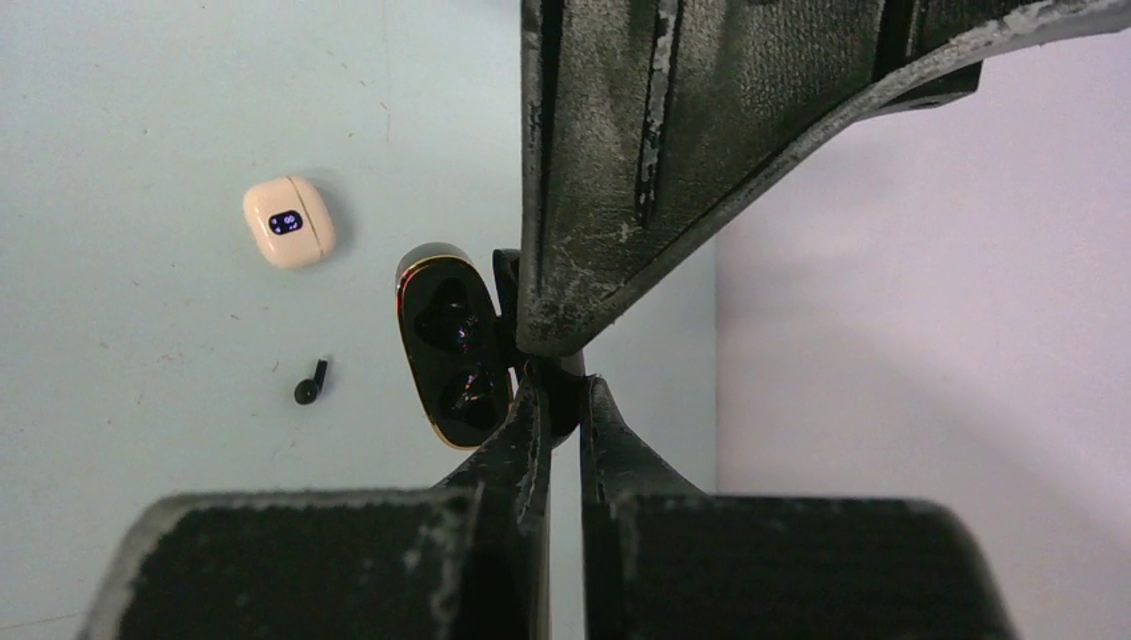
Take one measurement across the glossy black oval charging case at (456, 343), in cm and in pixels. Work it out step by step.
Actual size: about 2.2 cm
Edges: (408, 357), (498, 332)
Apparent size = sqrt((498 - 408)^2 + (357 - 332)^2) = 93 px
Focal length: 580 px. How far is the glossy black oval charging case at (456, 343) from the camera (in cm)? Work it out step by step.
Distance = focal length * actual size / apparent size = 580 * 2.2 / 93 = 13.7 cm
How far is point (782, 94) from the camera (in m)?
0.094
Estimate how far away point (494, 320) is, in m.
0.141
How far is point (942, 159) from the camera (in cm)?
49.5
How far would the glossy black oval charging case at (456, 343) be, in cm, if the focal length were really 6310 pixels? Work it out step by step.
Distance = focal length * actual size / apparent size = 6310 * 2.2 / 93 = 149.3 cm
